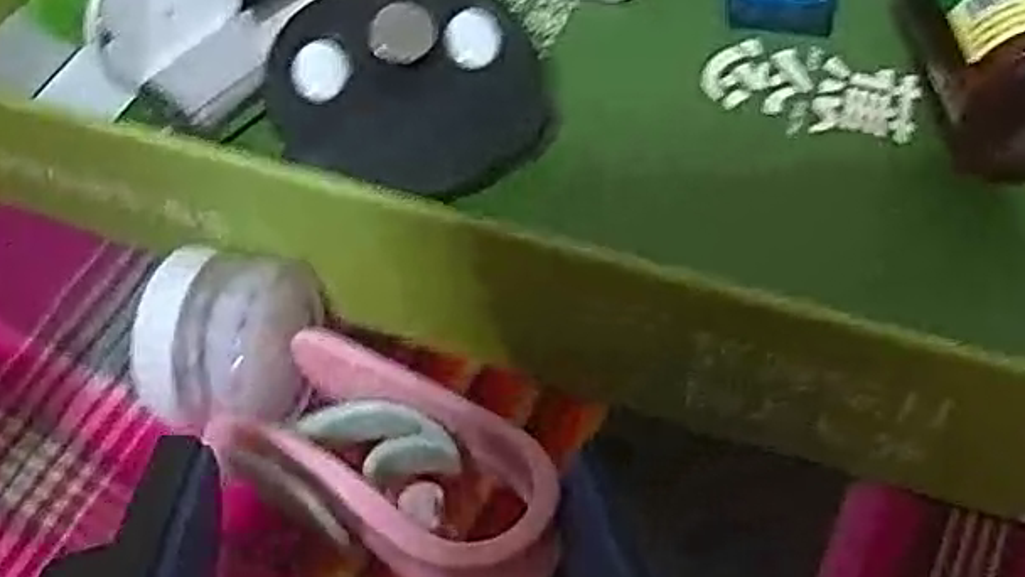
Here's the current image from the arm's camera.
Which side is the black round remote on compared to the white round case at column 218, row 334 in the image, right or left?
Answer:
right
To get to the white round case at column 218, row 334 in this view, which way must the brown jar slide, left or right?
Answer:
left
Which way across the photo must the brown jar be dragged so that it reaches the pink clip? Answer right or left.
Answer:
left
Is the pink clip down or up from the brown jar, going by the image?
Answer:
down
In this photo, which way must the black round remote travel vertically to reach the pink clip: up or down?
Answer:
down
